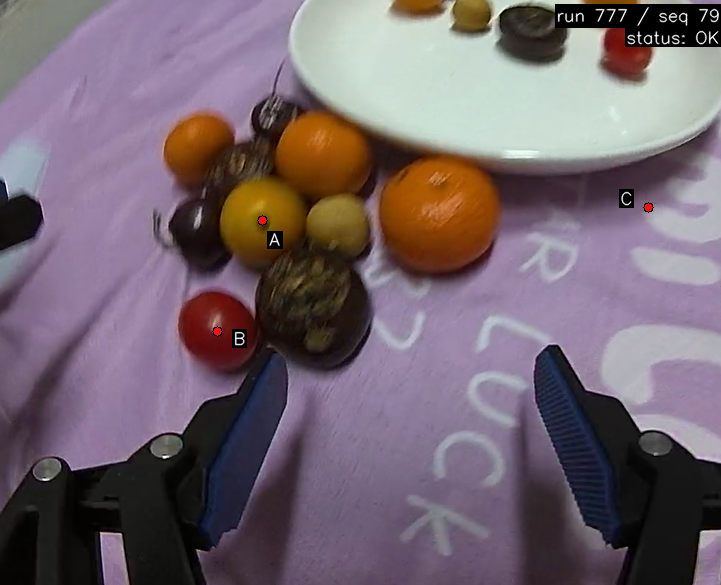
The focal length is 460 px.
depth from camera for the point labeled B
around 15.4cm
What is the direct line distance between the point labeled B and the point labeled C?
around 18.2cm
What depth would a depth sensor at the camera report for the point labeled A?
around 16.4cm
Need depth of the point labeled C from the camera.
around 16.7cm
